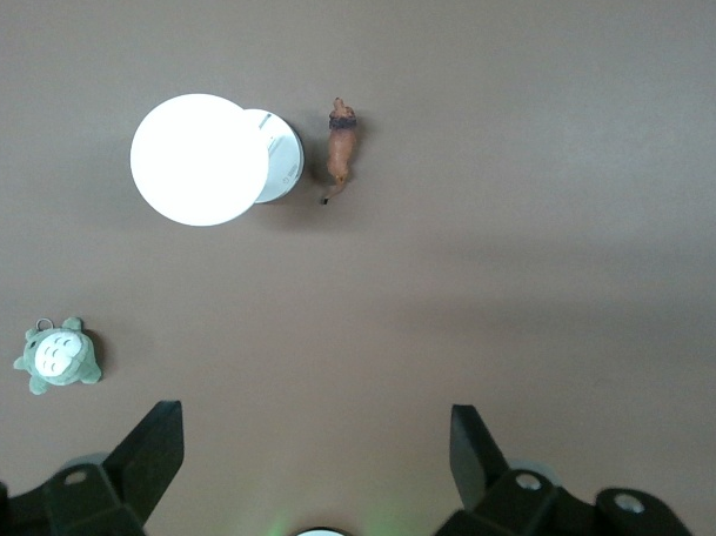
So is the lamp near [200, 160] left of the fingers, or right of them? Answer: left
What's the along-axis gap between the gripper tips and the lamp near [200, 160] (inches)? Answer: 9.3 inches
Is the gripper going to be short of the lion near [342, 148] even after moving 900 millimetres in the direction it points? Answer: no
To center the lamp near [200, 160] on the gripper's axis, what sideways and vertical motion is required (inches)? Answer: left 4.5 inches and up 5.0 inches
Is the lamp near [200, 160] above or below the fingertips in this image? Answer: above
